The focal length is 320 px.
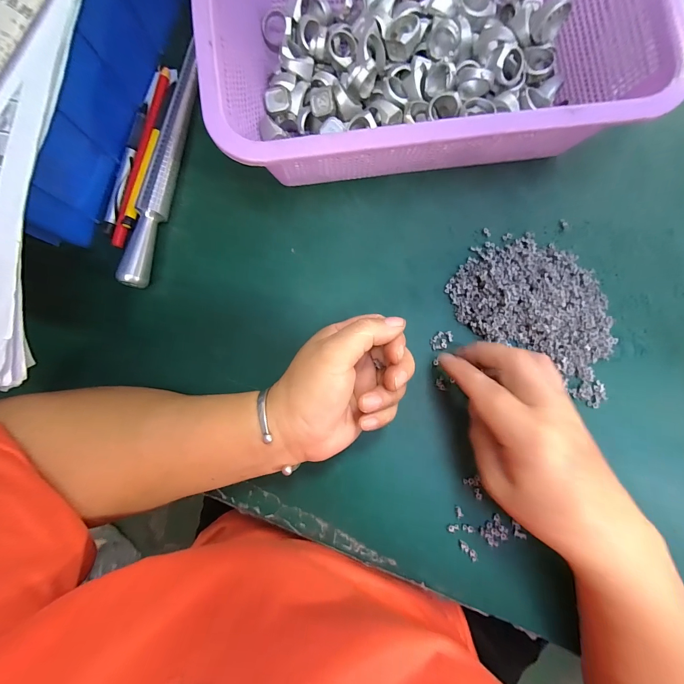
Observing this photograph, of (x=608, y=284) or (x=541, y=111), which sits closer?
(x=541, y=111)

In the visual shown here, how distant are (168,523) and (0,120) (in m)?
0.997

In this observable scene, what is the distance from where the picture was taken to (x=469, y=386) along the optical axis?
0.207 metres

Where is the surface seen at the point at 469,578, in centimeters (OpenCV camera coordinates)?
(9.5, 17.7, 23.7)

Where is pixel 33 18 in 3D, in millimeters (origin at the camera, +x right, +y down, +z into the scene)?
(-175, -184, 180)

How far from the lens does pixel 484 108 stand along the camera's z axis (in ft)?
0.775

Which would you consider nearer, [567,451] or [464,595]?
[567,451]

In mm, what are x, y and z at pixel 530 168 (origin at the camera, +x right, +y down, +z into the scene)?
(161, -148, 271)

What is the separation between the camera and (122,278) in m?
0.251

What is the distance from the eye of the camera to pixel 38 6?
0.180 metres

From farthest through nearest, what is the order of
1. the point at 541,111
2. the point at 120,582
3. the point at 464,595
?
the point at 464,595 → the point at 541,111 → the point at 120,582

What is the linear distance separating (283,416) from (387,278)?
0.145 m

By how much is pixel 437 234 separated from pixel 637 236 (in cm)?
17.0

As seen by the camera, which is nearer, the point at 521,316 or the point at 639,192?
the point at 521,316

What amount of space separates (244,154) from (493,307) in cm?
20.4

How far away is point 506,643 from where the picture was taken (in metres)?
0.317

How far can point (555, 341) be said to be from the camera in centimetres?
24.6

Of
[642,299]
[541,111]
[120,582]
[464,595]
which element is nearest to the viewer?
[120,582]

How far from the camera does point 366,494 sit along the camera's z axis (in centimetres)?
24.6

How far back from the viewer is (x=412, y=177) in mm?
273

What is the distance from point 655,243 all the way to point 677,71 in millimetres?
127

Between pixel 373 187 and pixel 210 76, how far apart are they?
0.448ft

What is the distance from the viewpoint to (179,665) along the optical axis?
0.423ft
